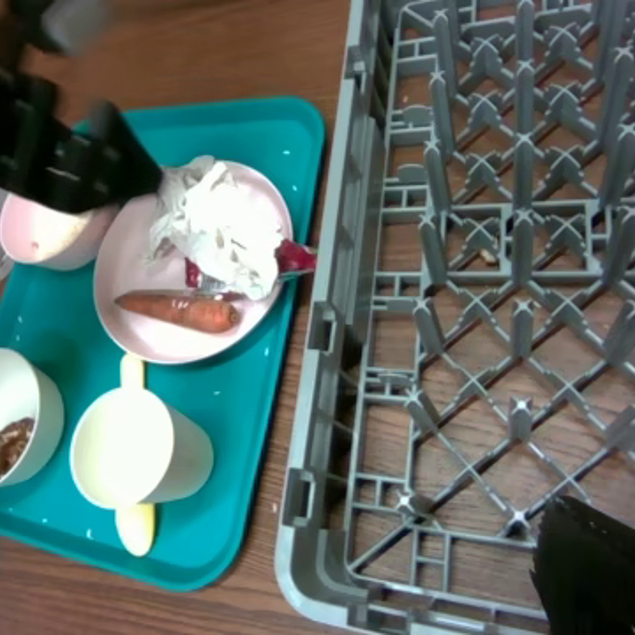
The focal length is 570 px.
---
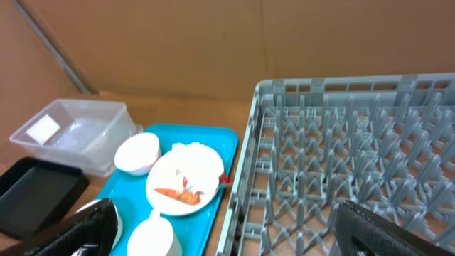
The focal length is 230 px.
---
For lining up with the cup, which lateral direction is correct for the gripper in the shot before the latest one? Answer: left
